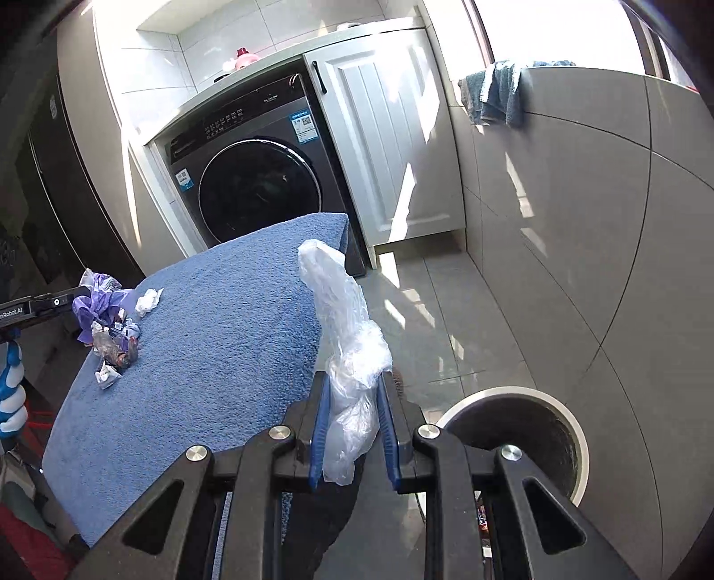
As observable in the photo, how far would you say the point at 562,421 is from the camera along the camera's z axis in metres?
0.287

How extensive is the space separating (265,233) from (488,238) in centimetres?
66.4

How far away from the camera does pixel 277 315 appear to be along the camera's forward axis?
289mm

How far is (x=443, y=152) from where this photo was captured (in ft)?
2.617

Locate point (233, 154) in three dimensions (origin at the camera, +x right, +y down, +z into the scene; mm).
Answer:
(-405, -533, 762)

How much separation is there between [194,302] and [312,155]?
0.659 meters

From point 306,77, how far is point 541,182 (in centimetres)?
75.5

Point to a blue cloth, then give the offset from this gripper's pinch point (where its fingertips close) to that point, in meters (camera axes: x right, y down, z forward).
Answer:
[495, 94], offset (0.279, -0.460, 0.227)

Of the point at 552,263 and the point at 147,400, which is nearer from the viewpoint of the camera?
the point at 147,400

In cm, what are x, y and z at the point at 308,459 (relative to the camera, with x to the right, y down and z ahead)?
(-1.3, 4.3, 7.0)

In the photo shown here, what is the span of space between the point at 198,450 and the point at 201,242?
121.5cm

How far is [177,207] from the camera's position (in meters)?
0.907

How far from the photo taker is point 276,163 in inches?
31.25

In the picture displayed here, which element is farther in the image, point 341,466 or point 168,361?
point 168,361

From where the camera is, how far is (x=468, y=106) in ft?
1.686

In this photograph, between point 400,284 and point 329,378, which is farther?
point 400,284

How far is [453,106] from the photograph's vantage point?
2.108ft

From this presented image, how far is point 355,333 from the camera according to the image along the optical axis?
129 mm

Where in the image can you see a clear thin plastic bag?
(348, 348)
